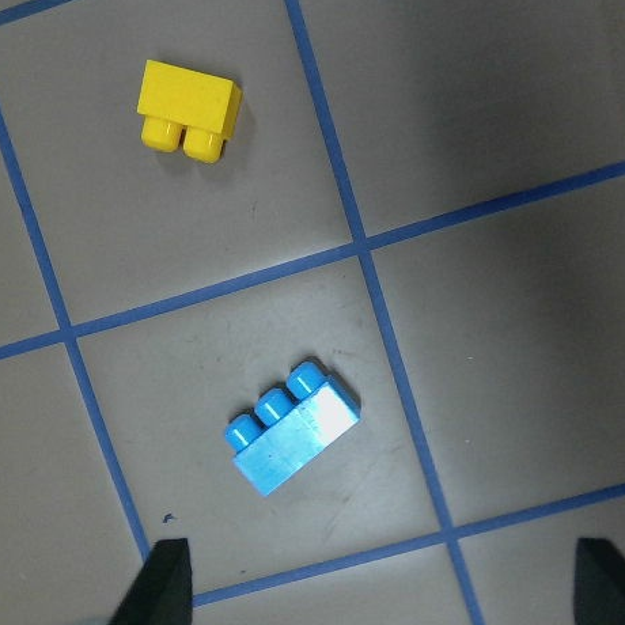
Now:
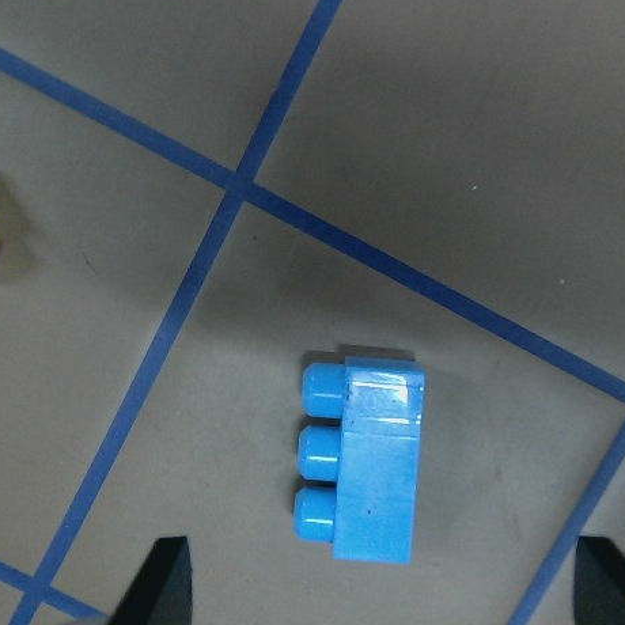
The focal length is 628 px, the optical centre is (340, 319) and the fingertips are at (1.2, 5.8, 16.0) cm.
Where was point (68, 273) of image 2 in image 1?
[240, 202]
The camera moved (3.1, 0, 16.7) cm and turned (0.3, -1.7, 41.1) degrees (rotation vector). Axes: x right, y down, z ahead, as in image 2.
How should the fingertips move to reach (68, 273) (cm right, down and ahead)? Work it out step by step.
Same point in image 1: (240, 202)
Lens distortion: small
With the camera's turn undone = (240, 202) rotated by (-0.3, 1.7, -41.1) degrees = (207, 293)
Parallax in x = 207 − 68 = 139 px
Pixels from centre = 207 − 340 = -133 px
Depth = (focal length × move right − pixels from centre × move ahead) ÷ parallax = (628 × 3.1 − (-133) × 16.7) ÷ 139 = (1946.8 − (-2221.1)) ÷ 139 = 4167.9 ÷ 139 = 30.0 cm
Right of the camera = (x − centre x) × depth ÷ focal length = (68 − 340) × 30.0 ÷ 628 = -13.0 cm
Down from the camera = (y − centre y) × depth ÷ focal length = (273 − 319) × 30.0 ÷ 628 = -2.2 cm
Offset = (right, down, depth) − fingertips = (-13.0, -2.2, 30.0) − (1.2, 5.8, 16.0) = (-14.2, -8.0, 14.0) cm
Between the fingers? no
